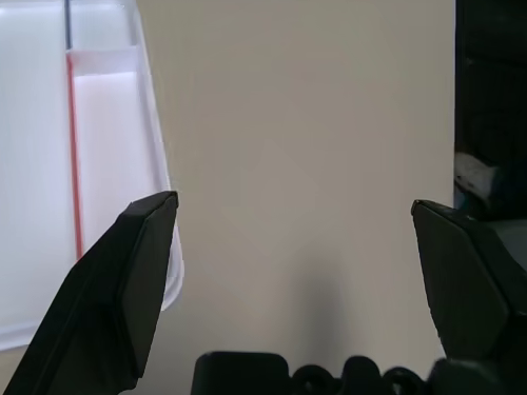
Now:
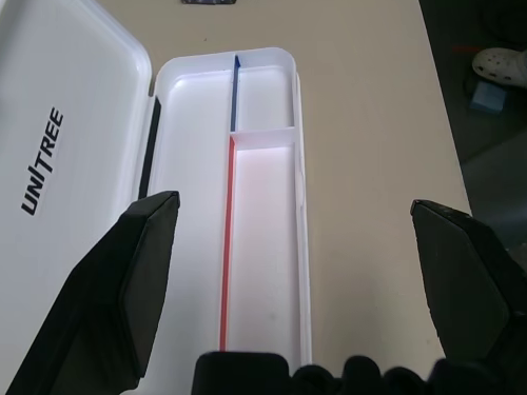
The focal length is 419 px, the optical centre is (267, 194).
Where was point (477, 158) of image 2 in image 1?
hidden
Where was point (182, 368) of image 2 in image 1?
hidden
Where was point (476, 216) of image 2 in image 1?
hidden
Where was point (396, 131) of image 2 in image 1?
[401, 161]
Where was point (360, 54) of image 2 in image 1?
[387, 80]
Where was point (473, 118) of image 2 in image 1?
hidden
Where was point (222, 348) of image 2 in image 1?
hidden
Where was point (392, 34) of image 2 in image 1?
[422, 75]
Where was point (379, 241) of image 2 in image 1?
[354, 258]
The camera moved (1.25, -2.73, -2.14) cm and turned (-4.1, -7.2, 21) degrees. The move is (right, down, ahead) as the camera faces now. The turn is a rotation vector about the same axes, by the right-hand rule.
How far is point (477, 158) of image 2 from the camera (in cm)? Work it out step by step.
Match in image 1: hidden, so can't triangulate
Depth by eye ≈ 41.1 cm
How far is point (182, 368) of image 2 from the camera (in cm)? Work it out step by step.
Match in image 1: hidden, so can't triangulate
Depth by eye ≈ 18.3 cm
